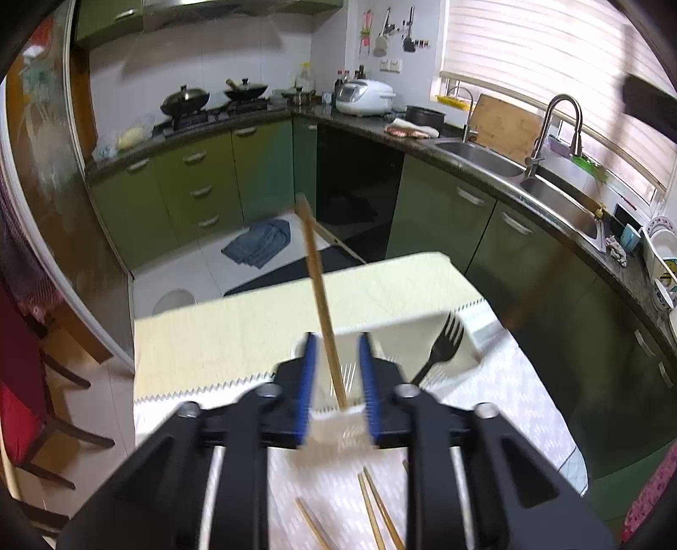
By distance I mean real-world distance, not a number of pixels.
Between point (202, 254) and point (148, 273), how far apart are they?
0.422m

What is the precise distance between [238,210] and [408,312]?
1513 mm

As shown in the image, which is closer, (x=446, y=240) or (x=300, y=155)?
(x=446, y=240)

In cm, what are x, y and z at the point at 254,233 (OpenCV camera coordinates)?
(-56.4, -30.8, 173.3)

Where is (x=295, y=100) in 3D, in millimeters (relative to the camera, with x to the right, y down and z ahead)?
(-291, -1254, 1526)

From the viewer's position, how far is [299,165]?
158.2cm

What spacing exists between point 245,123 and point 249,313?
1.329 m

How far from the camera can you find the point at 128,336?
983mm

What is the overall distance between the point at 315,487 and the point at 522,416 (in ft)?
0.998

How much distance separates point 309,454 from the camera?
9.93 inches

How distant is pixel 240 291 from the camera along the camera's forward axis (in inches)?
53.83

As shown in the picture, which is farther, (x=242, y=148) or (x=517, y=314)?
(x=242, y=148)

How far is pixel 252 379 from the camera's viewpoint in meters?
0.317

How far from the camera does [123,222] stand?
43.92 inches

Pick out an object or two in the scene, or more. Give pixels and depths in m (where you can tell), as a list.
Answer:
- slim wooden chopstick (318, 288)
- white plastic utensil caddy (427, 339): 0.221 m
- white patterned tablecloth (508, 406): 0.286 m

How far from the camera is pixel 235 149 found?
4.331ft

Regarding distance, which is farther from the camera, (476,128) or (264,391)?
(476,128)

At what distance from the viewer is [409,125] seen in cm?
90.6
